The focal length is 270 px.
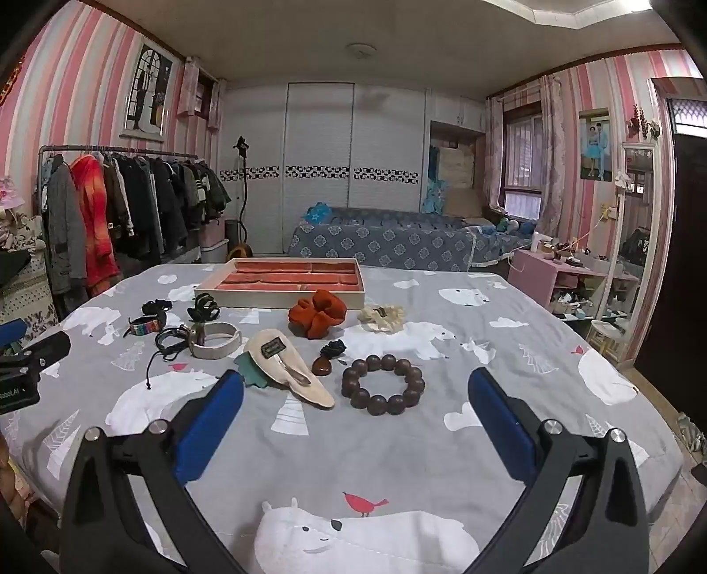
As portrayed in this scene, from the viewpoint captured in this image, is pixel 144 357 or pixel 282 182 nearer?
pixel 144 357

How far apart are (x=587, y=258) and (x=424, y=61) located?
2.833 m

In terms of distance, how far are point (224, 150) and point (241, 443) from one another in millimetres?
4104

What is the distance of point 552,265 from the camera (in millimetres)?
1464

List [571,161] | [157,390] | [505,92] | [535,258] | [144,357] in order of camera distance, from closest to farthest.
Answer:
1. [157,390]
2. [144,357]
3. [535,258]
4. [571,161]
5. [505,92]

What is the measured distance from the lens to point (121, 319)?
38.2cm

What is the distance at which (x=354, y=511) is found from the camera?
0.150m

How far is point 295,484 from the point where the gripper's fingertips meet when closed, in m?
0.132

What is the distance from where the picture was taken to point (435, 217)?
11.542ft

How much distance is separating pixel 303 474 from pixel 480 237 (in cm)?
202.3

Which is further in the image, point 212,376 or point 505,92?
point 505,92

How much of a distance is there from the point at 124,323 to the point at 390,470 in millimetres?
496

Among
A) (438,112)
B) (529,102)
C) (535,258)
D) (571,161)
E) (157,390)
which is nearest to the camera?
(157,390)

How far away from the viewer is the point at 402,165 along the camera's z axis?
3499 millimetres

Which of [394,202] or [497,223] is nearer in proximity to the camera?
[497,223]

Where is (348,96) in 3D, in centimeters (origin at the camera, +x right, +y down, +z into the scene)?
(-7.9, -268.2, 308.6)

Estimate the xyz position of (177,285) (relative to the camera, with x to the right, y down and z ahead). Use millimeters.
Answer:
(-429, -12, 565)

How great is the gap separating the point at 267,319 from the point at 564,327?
543mm

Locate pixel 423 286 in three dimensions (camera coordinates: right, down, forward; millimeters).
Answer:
(159, -8, 614)

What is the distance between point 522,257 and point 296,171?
3.018 meters

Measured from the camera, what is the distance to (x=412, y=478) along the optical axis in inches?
7.06

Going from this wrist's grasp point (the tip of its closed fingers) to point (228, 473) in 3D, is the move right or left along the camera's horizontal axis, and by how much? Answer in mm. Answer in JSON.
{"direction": "left", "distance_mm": 103}

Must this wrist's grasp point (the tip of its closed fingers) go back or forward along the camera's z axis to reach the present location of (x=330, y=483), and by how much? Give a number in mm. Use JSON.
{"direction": "forward", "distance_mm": 46}

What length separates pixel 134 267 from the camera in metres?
1.734

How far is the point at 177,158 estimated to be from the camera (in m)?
1.988

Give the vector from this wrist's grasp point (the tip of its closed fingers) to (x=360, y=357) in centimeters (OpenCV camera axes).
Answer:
(0.8, 5.2, 22.3)

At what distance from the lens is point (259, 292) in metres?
0.472
